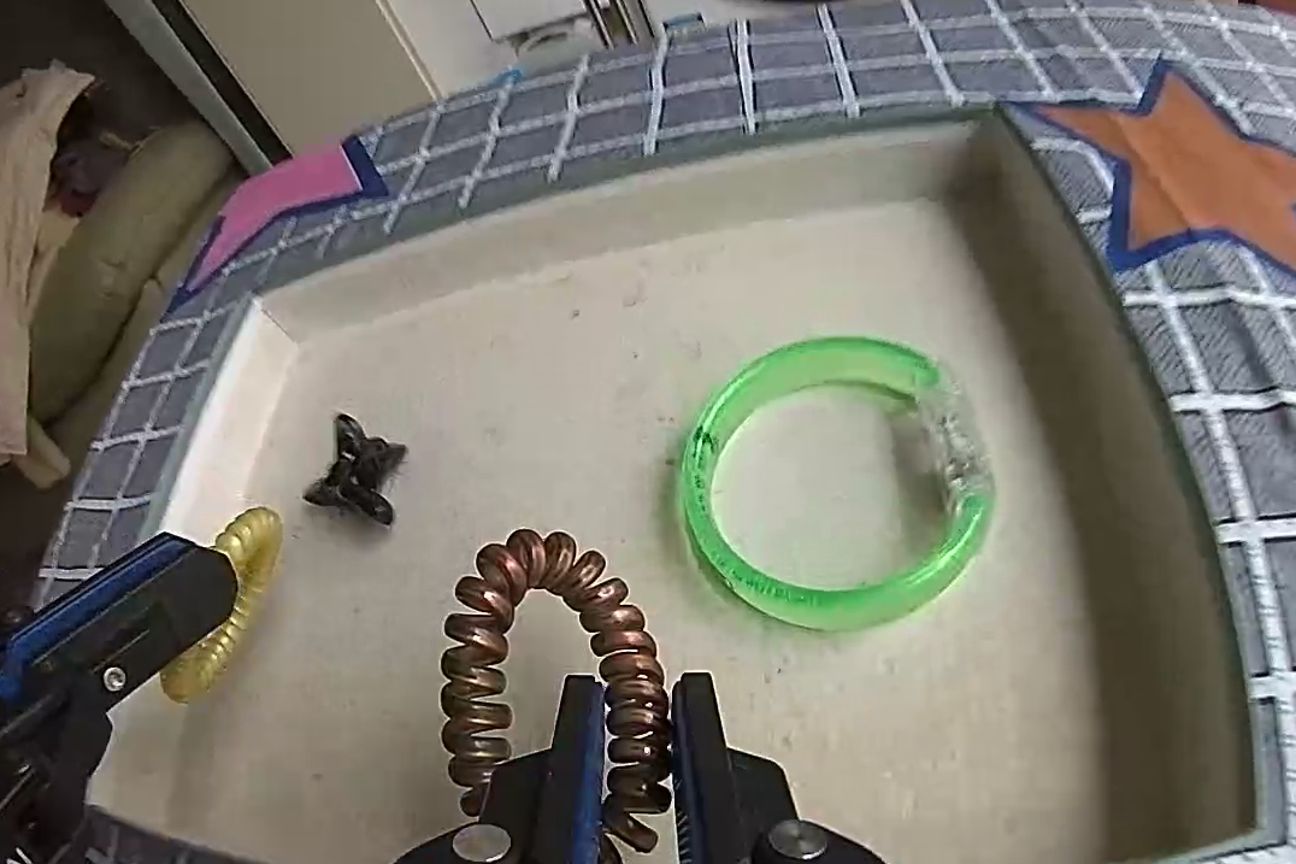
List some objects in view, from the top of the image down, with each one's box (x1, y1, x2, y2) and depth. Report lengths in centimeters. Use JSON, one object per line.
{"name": "green plastic bracelet", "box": [678, 337, 992, 630], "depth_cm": 17.8}
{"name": "black hair claw clip", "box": [304, 413, 407, 527], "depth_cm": 21.1}

